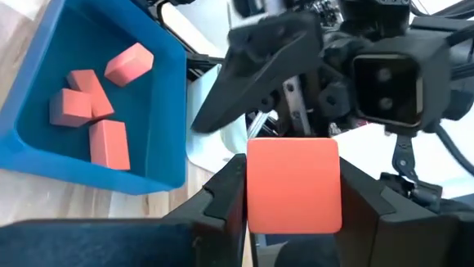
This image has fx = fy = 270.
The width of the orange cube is 3 centimeters.
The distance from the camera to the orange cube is 9 centimeters.
